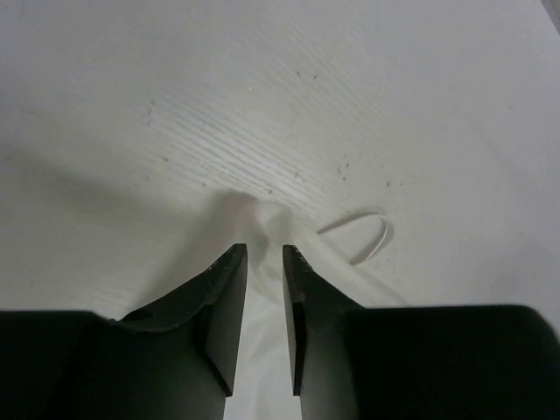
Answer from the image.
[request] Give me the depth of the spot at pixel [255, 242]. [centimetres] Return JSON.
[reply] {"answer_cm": 20.5}
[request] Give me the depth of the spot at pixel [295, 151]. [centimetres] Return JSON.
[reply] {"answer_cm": 20.4}
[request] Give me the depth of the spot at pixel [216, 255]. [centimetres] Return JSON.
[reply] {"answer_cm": 19.5}
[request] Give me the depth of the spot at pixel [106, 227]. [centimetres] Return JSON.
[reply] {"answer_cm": 16.6}
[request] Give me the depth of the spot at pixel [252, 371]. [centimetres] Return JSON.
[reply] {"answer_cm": 22.4}
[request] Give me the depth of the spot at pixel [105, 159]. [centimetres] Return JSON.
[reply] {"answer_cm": 16.0}
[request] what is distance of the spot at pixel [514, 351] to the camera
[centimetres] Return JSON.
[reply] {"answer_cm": 3.1}
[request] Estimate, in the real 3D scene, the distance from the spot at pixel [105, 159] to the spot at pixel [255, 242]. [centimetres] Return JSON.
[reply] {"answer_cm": 9.2}
